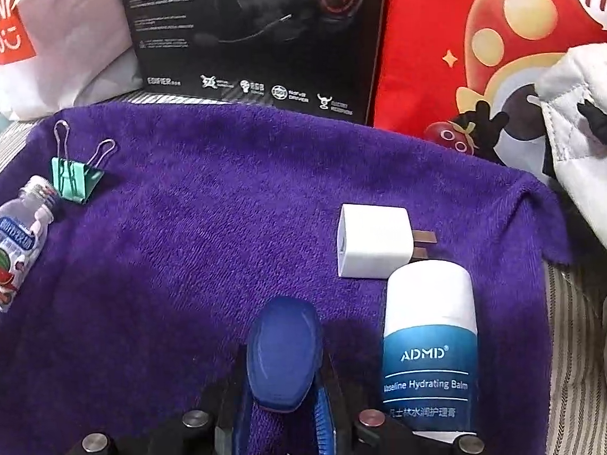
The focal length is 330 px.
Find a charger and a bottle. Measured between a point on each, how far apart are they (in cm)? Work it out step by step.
Charger: at (375, 241), depth ≈ 12.7 cm
Bottle: at (10, 246), depth ≈ 13.8 cm
Difference in the image plane ≈ 19.1 cm
Depth difference = 13.8 - 12.7 = 1.1 cm
Straight-line distance = √(difference in the image plane² + depth difference²) = √(19.1² + 1.1²) = 19.1 cm
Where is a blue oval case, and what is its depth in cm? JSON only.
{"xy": [284, 354], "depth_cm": 9.8}
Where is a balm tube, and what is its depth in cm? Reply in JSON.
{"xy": [429, 359], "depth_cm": 9.4}
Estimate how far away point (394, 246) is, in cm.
12.5
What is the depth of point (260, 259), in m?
0.154
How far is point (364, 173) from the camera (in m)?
0.165
